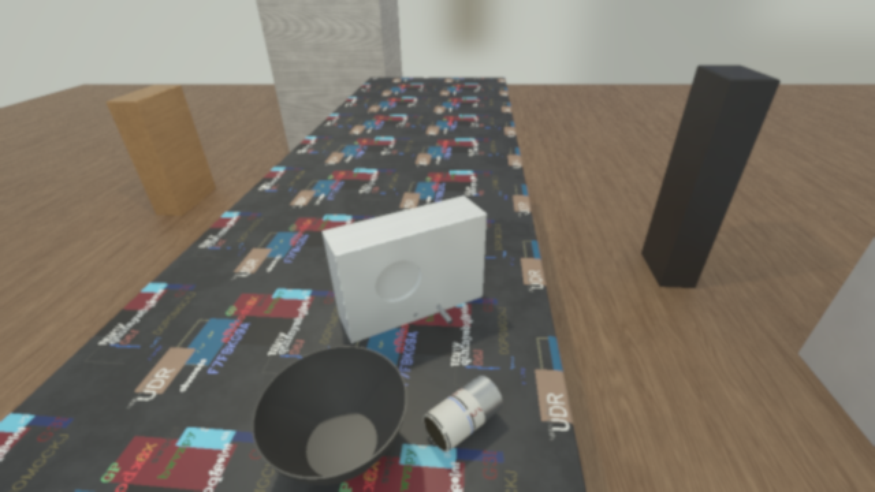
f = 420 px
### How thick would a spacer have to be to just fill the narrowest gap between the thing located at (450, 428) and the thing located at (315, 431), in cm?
about 2.3 centimetres

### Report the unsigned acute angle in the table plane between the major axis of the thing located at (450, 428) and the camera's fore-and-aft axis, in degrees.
about 52 deg

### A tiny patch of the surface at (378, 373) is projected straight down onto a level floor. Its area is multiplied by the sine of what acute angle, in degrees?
about 24 deg

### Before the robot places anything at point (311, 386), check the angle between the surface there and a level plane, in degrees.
about 62 deg

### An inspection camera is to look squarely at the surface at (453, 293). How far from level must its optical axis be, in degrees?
about 0 deg

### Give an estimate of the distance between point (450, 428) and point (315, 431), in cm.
about 11.6 centimetres

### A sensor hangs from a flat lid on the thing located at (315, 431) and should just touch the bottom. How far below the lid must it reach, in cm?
about 5.2 centimetres

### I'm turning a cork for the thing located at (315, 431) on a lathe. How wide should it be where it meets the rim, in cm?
about 11.0 centimetres

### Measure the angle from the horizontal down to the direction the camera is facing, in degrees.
about 33 deg

